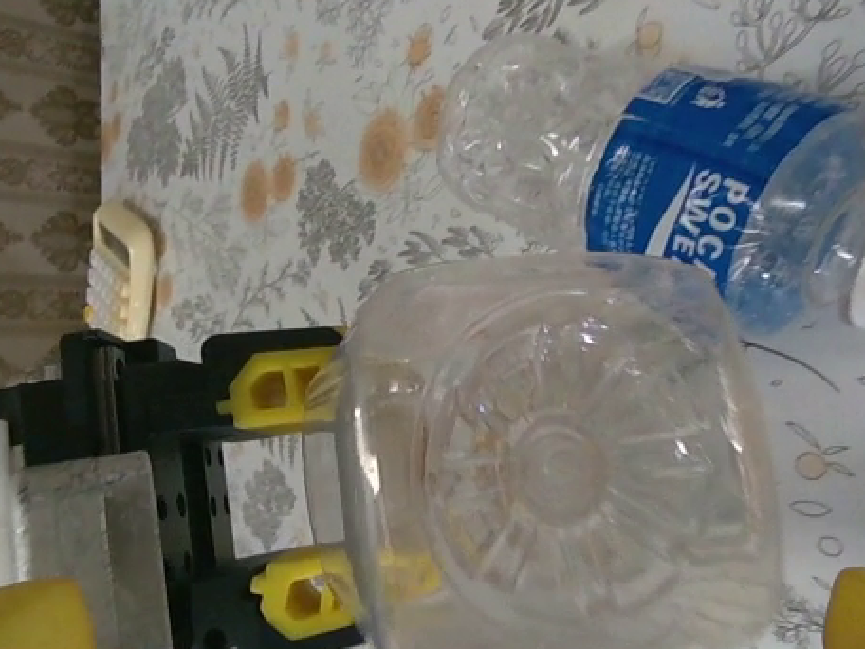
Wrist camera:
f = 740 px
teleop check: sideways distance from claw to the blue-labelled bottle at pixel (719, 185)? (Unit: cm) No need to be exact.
Right by 6 centimeters.
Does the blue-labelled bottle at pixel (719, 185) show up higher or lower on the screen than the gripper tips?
Higher.
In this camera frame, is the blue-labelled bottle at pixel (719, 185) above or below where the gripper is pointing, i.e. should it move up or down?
Up.
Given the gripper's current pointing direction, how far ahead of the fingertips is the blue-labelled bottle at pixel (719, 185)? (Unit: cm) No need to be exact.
10 centimeters.
